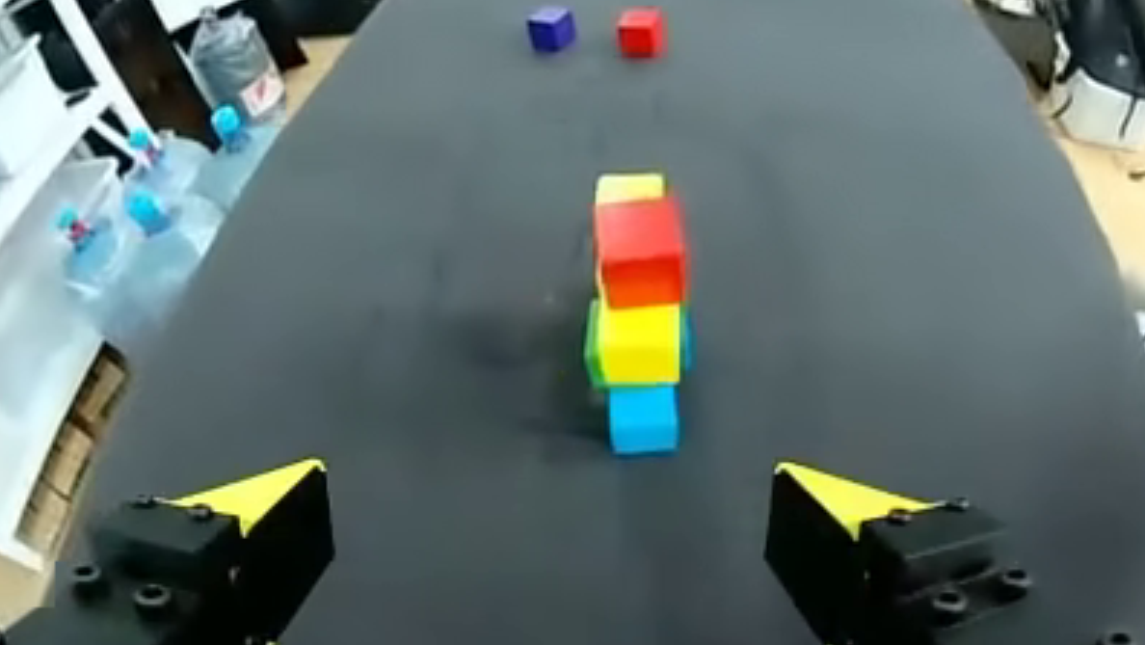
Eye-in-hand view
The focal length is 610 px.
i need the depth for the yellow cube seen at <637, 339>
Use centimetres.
Maybe 22.7 centimetres.
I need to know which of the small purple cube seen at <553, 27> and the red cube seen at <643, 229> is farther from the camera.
The small purple cube is further away.
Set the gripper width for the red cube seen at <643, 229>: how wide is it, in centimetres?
That'd be about 3.1 centimetres.
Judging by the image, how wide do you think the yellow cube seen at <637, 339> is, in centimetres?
Just about 3.3 centimetres.
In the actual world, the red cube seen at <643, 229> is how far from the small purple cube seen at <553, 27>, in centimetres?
~35.5 centimetres
